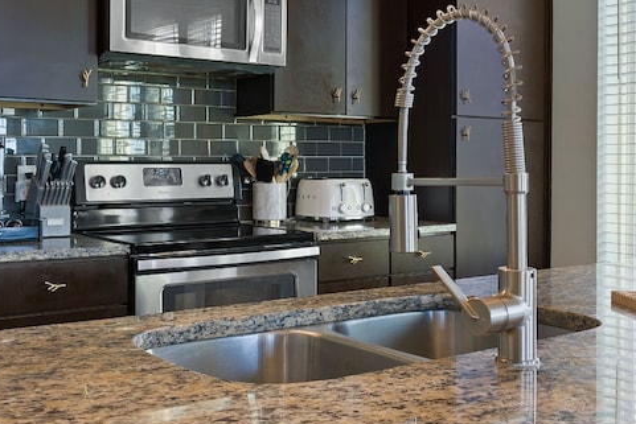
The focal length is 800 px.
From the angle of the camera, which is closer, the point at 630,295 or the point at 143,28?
the point at 630,295

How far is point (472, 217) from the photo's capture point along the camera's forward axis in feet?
12.3

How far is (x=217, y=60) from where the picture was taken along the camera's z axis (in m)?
3.15

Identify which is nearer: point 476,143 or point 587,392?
point 587,392

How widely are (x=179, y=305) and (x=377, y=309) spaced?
1302mm

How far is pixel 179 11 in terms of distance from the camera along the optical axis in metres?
3.06

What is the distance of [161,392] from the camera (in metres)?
1.00

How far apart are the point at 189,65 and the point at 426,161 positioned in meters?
1.23

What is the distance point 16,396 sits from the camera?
0.98 m

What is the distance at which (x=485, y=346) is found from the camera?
1731 millimetres

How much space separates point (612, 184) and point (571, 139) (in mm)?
317

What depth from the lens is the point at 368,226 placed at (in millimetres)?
3510

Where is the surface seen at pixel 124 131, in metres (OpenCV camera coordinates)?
(-0.82, -0.34, 3.38)

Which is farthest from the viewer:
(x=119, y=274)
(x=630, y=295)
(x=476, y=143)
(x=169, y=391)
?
(x=476, y=143)

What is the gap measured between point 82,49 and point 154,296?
3.11ft

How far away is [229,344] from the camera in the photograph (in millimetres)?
1492

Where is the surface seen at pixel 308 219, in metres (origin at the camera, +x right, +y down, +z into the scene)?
(-0.04, 0.04, 3.81)

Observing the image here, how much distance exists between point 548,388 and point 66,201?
232 centimetres

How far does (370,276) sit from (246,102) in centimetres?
97

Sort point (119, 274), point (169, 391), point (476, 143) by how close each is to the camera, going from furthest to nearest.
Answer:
1. point (476, 143)
2. point (119, 274)
3. point (169, 391)

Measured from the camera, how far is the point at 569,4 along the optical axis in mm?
4017

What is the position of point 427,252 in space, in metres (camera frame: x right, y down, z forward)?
(0.49, 0.18, 3.57)

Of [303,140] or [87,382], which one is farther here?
[303,140]
